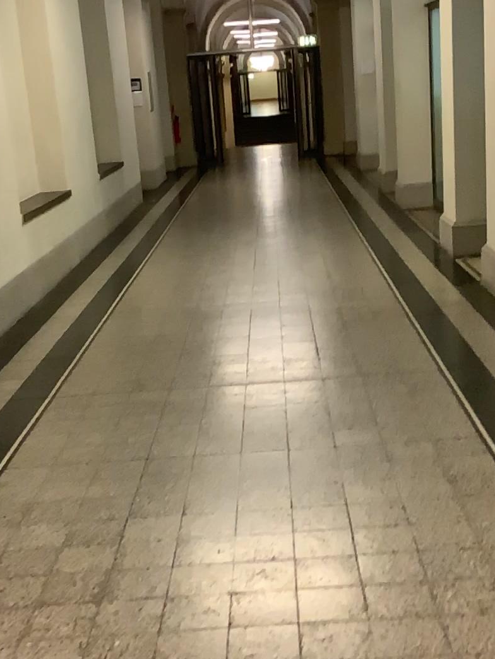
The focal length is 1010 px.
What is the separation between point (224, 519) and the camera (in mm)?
3623

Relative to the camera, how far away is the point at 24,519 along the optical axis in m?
3.74

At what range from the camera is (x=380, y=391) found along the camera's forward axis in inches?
192

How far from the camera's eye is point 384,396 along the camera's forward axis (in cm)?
480

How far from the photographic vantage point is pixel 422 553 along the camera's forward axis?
3.25m

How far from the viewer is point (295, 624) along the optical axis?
9.47 feet

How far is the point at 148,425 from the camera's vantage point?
4.69m

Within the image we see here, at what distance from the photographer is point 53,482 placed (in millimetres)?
4086
